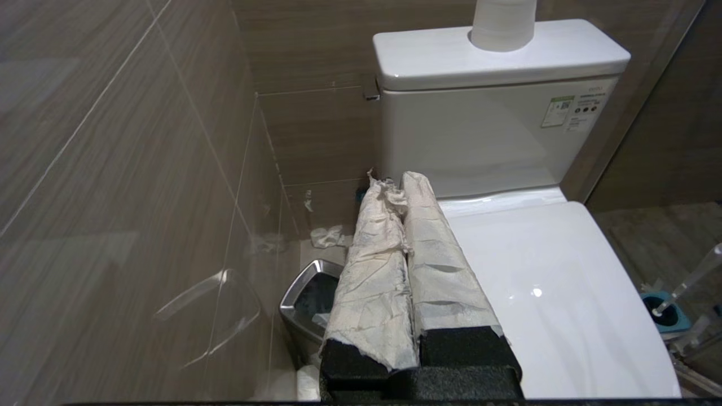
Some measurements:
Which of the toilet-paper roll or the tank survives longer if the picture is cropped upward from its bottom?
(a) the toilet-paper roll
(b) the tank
(a) the toilet-paper roll
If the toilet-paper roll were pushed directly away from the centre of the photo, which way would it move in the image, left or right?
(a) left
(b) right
(b) right
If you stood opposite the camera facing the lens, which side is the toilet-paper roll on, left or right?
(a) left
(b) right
(a) left
